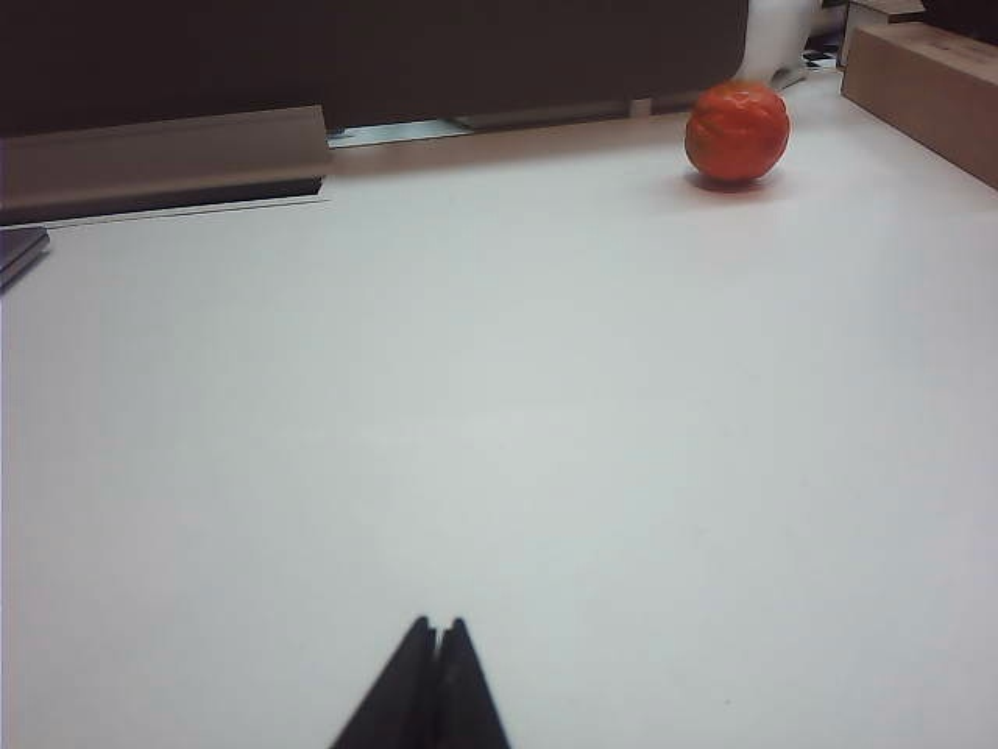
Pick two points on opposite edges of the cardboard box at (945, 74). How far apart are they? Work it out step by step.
True size ≈ 10.3 cm
Edge pixels: (909, 136), (967, 38)
Apparent size = √((967 − 909)² + (136 − 38)²) = 114 px
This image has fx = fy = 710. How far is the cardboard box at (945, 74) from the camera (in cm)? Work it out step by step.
Distance from the camera = focal length × true size ÷ apparent size = 710 × 10.3 ÷ 114 = 64.1 cm
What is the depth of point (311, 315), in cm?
45.3
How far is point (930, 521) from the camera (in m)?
0.27
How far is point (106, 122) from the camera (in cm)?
70.8
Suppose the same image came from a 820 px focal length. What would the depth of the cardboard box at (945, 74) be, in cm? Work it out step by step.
Distance from the camera = focal length × true size ÷ apparent size = 820 × 10.3 ÷ 114 = 74.1 cm
